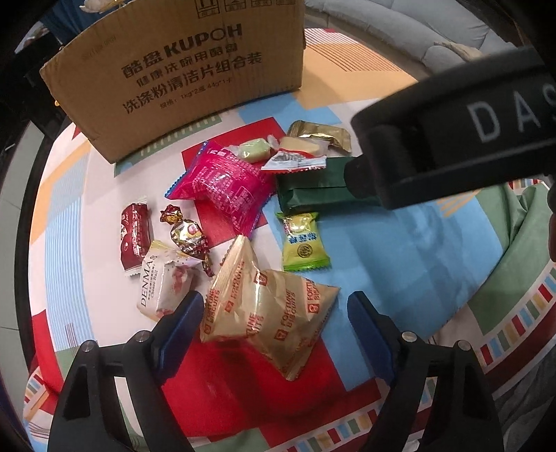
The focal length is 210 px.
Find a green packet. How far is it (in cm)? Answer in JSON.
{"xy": [304, 251], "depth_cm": 13.6}
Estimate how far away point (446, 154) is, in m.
0.034
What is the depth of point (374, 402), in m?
0.109
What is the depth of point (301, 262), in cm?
13.7
